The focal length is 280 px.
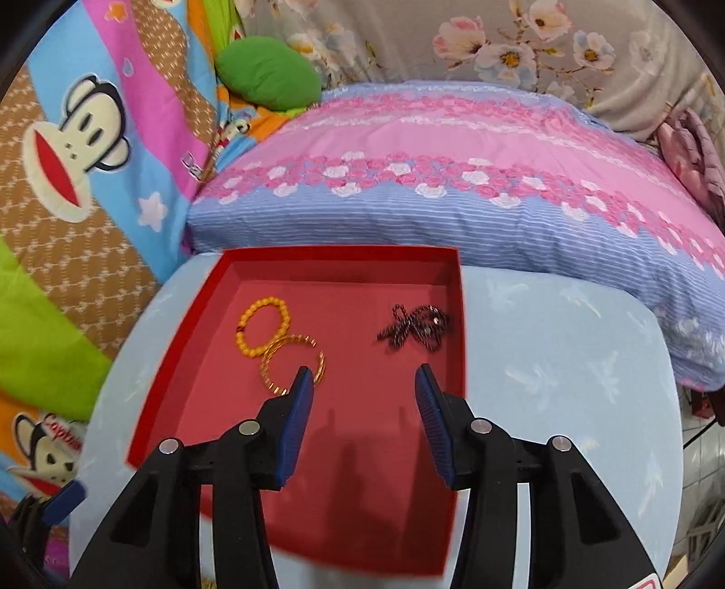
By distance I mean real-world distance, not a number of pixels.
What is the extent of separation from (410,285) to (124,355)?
36.9cm

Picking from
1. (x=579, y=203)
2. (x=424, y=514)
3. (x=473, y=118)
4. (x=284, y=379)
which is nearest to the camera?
(x=424, y=514)

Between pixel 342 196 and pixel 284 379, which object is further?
pixel 342 196

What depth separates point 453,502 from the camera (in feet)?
0.380

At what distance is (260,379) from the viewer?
0.227 metres

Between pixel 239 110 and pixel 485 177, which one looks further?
pixel 239 110

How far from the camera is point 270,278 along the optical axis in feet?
0.977

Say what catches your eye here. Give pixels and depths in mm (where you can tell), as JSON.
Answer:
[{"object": "orange bead bracelet", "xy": [263, 328]}, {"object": "dark bead chain", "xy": [414, 326]}, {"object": "red tray", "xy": [181, 394], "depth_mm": 214}, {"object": "green cushion", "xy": [267, 72], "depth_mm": 527}, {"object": "gold bangle", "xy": [292, 362]}]

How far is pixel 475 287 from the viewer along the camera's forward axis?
0.838 ft

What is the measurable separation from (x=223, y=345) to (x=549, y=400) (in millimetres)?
299

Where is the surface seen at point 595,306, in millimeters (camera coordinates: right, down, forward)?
(239, 2, 218)

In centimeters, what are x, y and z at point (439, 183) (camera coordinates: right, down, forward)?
(9.6, -15.2, 32.1)

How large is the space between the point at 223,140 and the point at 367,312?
1.688ft

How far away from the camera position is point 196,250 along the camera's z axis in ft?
1.416

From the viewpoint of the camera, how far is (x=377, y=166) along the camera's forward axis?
1.203 feet

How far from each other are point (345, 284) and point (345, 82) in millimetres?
935

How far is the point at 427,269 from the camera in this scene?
9.81 inches

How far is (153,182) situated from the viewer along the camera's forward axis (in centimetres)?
31.0
